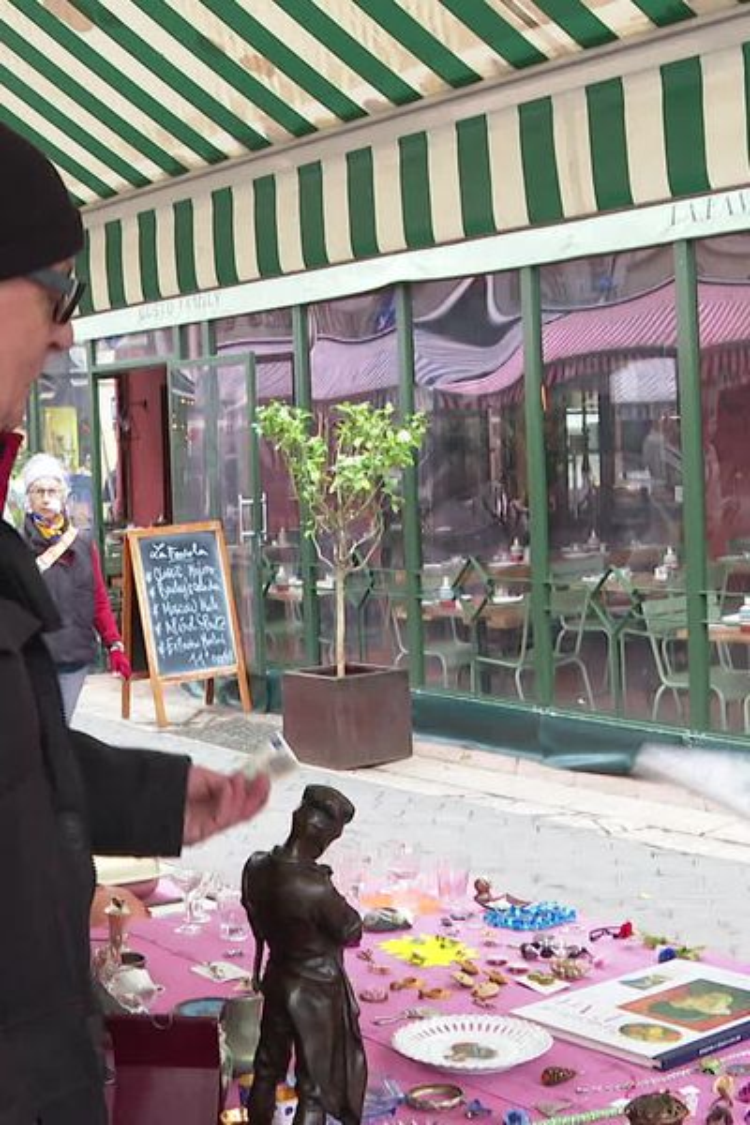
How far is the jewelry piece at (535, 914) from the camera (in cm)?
291.4
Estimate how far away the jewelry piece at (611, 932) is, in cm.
282.0
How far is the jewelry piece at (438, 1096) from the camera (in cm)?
205.5
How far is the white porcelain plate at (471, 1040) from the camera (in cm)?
221.7
